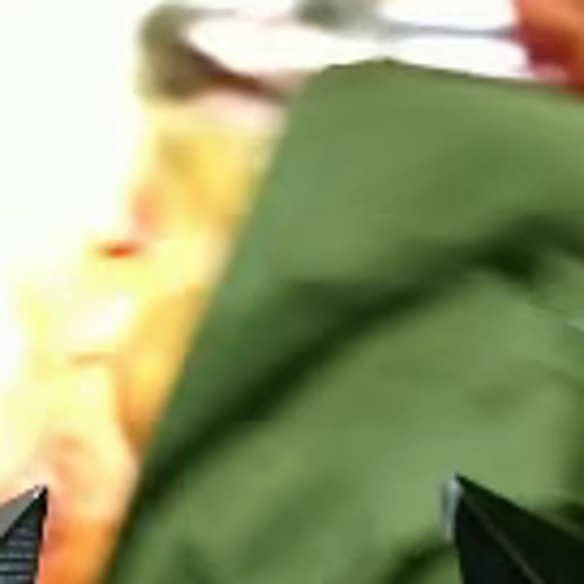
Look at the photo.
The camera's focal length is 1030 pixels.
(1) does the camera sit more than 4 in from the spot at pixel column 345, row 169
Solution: Yes.
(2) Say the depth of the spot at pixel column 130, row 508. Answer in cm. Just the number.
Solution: 22.8
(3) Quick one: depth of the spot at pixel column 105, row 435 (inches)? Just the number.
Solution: 9.0
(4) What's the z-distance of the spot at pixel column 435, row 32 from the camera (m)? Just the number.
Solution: 0.236
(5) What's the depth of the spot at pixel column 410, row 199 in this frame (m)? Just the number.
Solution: 0.227
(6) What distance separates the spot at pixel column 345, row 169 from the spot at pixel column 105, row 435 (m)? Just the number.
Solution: 0.079
